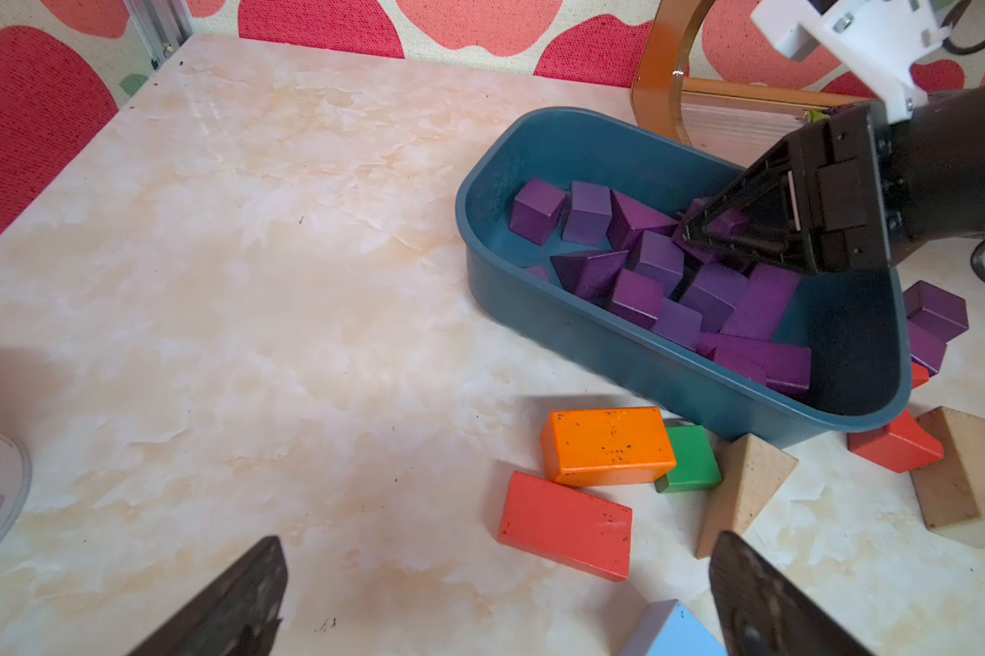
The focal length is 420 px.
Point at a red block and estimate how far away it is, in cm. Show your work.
Location: (564, 524)
Edges: (505, 505), (630, 548)
Span in pixels = sqrt((630 - 505)^2 + (548 - 505)^2) = 132 px
True span ≈ 6.0 cm
Depth = focal length * true span / span in pixels = 420 * 6.0 / 132 = 19.1 cm
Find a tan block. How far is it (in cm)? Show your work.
Location: (756, 467)
Edges: (700, 533), (769, 444)
Span in pixels = sqrt((769 - 700)^2 + (533 - 444)^2) = 113 px
True span ≈ 5.4 cm
Depth = focal length * true span / span in pixels = 420 * 5.4 / 113 = 20.1 cm
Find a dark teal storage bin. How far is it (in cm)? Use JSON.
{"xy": [843, 317], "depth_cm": 25.5}
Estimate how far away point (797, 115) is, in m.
0.457
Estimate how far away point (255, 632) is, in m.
0.084
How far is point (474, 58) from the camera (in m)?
0.482
